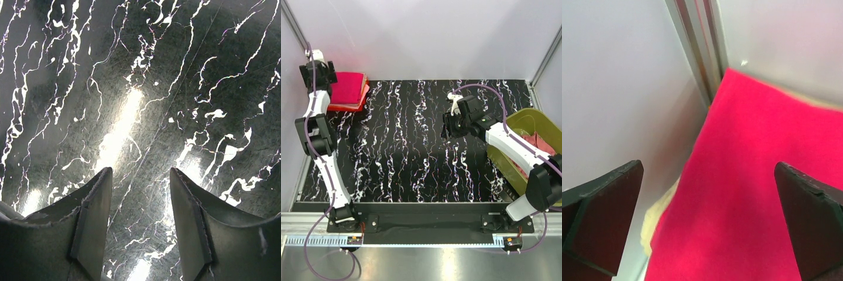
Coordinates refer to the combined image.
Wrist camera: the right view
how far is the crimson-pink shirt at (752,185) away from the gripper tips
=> 3.2 in
